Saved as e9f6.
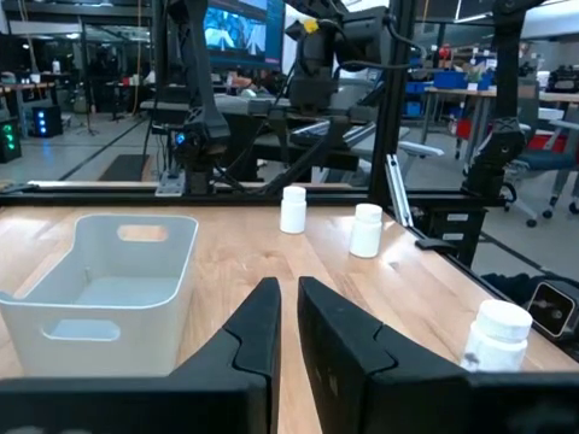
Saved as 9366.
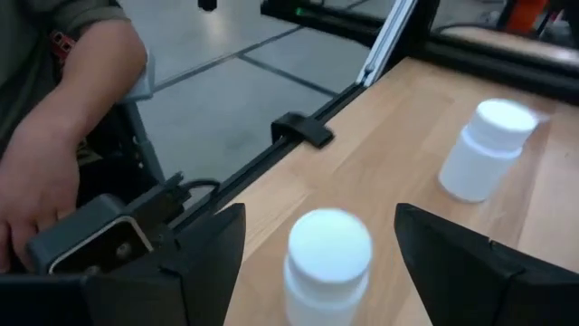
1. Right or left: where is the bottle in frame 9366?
Right
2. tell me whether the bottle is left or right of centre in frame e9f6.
Right
